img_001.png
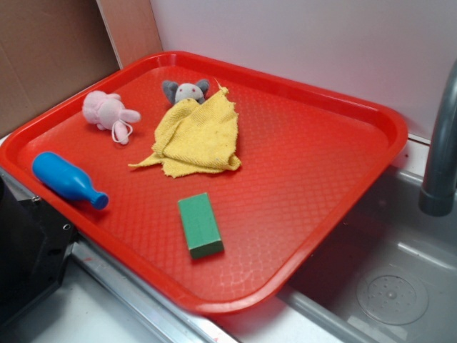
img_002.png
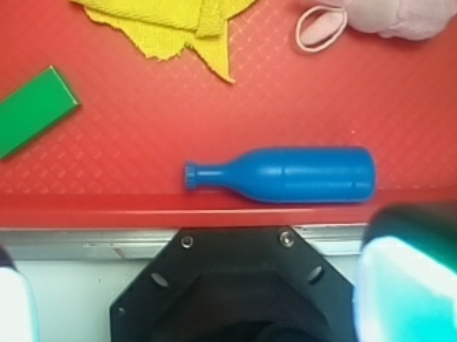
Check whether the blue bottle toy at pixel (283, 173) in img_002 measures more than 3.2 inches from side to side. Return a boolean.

False

